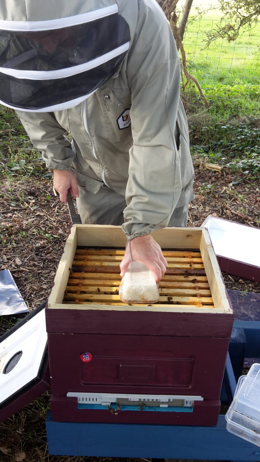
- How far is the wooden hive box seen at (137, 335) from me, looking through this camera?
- about 5.1 ft
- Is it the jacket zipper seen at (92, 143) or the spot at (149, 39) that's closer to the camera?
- the spot at (149, 39)
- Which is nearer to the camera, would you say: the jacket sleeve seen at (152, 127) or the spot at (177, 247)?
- the jacket sleeve seen at (152, 127)
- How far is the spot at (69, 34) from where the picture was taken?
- about 4.7 ft
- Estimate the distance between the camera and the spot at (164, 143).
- about 5.4 ft
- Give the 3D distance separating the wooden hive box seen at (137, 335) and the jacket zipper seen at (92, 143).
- about 2.1 ft
